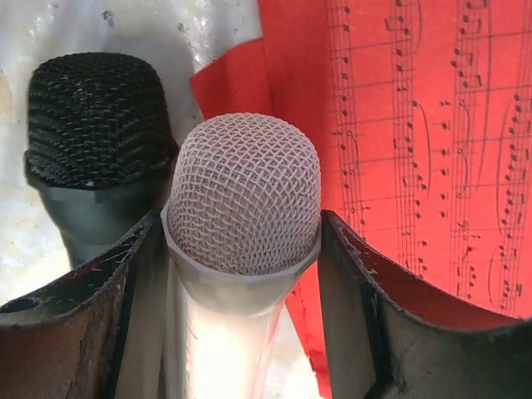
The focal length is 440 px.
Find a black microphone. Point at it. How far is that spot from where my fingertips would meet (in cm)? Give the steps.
Where the fingertips would meet: pixel (247, 219), depth ~ 14.9 cm
Black microphone: pixel (98, 157), depth ~ 12.9 cm
Forward = object depth - fingertip depth = 12.9 - 14.9 = -2.0 cm
Right of the fingertips ~ -4.3 cm
Down from the fingertips ~ -2.1 cm
Distance = sqrt(forward**2 + right**2 + down**2) = sqrt((-2.0)**2 + (-4.3)**2 + (-2.1)**2) = 5.2 cm
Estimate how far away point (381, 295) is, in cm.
7.9
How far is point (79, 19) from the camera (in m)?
0.155
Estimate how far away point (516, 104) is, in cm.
15.4
